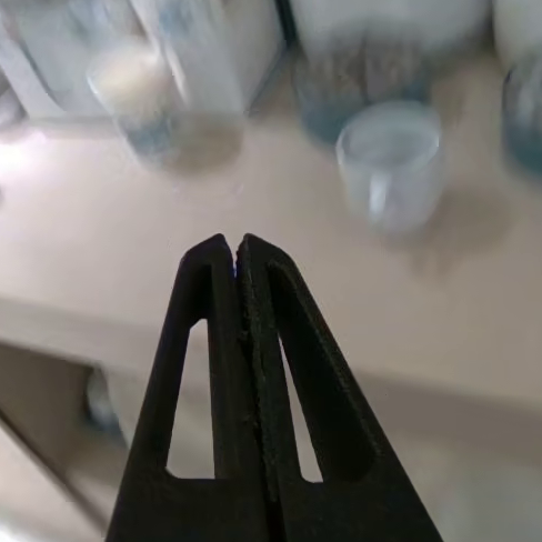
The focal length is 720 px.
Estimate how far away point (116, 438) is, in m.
1.136
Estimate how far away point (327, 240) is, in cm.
58.6
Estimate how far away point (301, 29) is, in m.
0.722
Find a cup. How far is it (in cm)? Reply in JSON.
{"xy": [387, 146], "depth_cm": 55.3}
